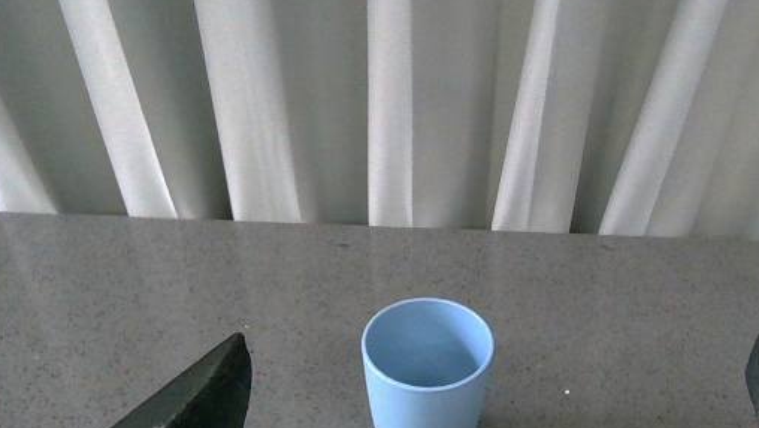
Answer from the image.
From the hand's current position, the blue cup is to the left.
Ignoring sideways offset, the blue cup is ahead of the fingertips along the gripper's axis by 9.3 inches.
